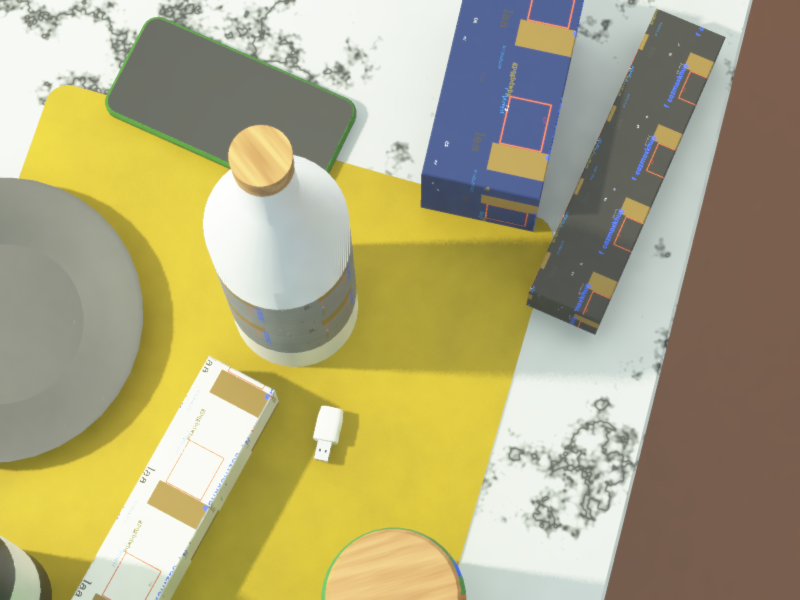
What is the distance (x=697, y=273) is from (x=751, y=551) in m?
0.290

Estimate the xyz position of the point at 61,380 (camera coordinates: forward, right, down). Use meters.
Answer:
(1.224, -0.204, 0.048)

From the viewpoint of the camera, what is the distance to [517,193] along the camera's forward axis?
1182 millimetres

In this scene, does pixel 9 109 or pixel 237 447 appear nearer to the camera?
pixel 237 447

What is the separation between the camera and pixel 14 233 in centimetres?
124.4

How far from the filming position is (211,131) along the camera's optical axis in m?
1.258

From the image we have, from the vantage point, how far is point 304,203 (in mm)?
1012

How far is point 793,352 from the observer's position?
2078 millimetres

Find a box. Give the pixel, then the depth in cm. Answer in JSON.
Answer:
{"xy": [499, 109], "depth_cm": 119.4}

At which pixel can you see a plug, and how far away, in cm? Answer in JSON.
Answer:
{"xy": [327, 431], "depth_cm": 120.8}

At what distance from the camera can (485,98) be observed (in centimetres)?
119.6

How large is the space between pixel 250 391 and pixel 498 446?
0.506 feet

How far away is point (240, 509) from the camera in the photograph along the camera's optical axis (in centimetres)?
121.1

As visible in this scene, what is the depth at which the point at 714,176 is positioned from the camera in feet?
6.964

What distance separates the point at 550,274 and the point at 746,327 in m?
0.919

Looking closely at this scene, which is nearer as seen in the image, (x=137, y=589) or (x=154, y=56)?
(x=137, y=589)

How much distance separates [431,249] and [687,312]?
0.886 metres

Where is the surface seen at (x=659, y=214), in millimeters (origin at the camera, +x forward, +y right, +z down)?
(1253, 160, -53)
